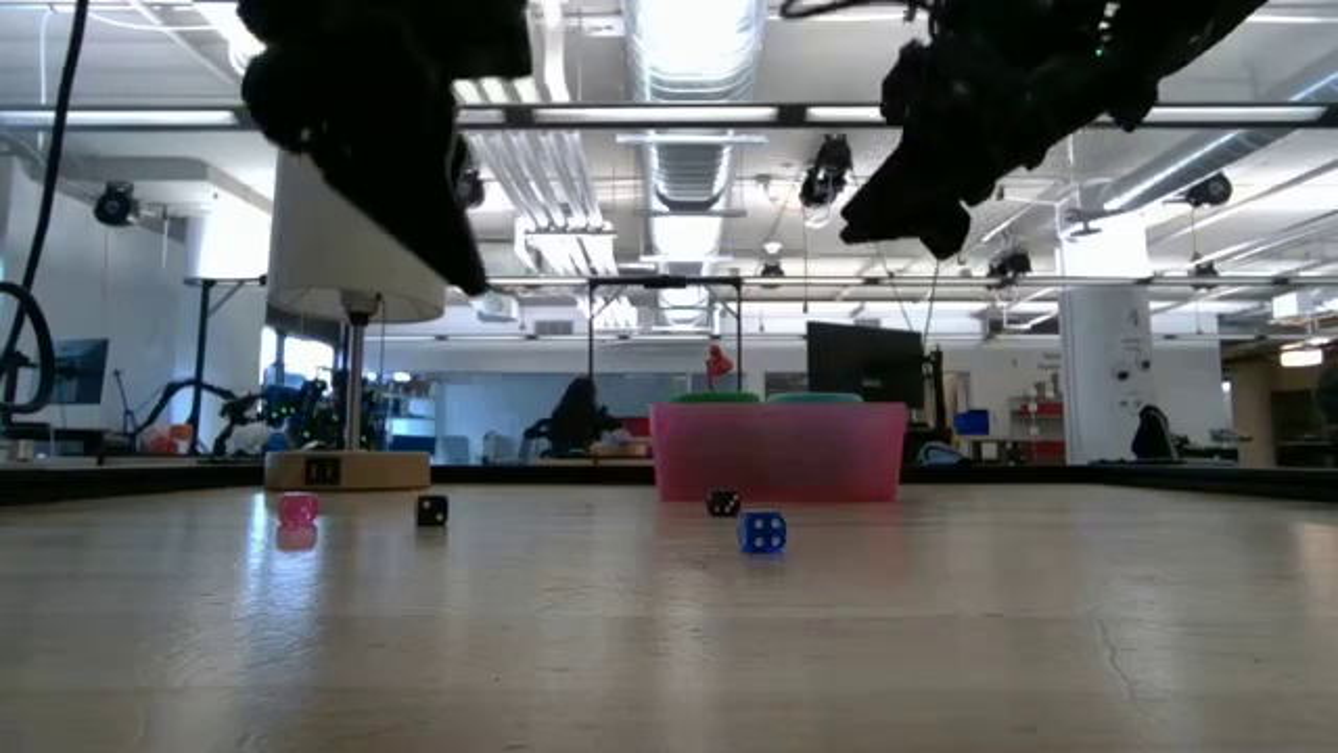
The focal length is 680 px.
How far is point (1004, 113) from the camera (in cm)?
38.5
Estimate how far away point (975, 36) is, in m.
0.49
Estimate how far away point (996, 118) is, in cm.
38.4
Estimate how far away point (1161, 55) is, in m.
0.45
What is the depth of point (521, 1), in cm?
30.2
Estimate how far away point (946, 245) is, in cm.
51.9
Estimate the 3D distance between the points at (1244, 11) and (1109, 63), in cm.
9.7
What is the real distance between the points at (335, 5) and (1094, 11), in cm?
45.7
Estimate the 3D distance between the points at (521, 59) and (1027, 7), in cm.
35.4
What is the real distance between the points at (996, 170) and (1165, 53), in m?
0.13
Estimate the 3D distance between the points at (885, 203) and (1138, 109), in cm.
18.1
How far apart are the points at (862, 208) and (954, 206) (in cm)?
8.9
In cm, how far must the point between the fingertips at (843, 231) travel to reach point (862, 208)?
2.4
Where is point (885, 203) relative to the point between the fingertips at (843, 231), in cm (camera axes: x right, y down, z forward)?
2.1, -1.2, -2.7
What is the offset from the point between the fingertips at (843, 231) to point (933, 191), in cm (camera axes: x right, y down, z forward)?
4.9, -1.8, -3.6
